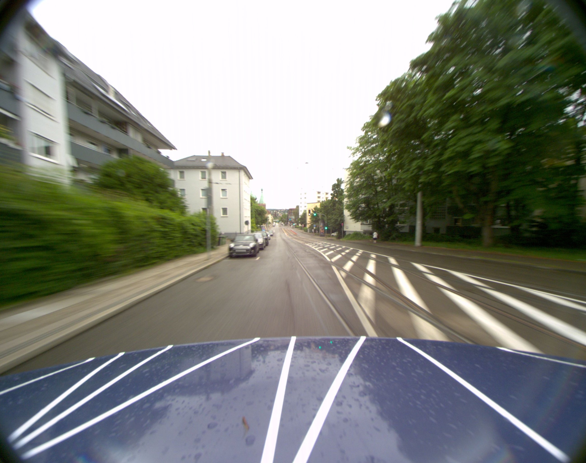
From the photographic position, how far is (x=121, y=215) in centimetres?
655

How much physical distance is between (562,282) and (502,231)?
2542 cm

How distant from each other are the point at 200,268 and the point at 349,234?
114ft

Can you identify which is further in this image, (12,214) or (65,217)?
(65,217)

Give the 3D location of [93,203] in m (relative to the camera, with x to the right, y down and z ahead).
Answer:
(-6.17, -0.95, 6.34)

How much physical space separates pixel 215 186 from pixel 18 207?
34.1 metres

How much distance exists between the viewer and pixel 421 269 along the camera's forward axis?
892cm

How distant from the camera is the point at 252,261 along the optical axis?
11625 millimetres

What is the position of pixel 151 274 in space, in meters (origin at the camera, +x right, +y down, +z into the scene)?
(-5.37, 1.52, 7.74)

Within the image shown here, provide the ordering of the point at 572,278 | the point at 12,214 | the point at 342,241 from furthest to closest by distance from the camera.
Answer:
the point at 342,241, the point at 572,278, the point at 12,214

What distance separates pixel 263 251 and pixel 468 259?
13.5 metres

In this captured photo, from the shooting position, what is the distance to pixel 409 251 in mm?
16914

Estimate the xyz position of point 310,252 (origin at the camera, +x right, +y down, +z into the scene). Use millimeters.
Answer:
(1276, 1476, 16206)

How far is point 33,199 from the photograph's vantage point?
4.36 meters

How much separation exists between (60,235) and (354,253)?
1453cm

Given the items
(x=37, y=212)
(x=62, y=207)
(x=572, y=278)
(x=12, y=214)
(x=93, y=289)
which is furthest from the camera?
(x=572, y=278)

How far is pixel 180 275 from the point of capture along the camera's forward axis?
7.55m

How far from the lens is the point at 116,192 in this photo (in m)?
13.4

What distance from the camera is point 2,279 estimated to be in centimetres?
391

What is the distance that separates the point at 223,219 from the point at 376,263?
31.5m

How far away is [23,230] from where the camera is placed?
4.15 m

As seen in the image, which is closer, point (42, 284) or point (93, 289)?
point (42, 284)

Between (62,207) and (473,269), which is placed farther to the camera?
(473,269)
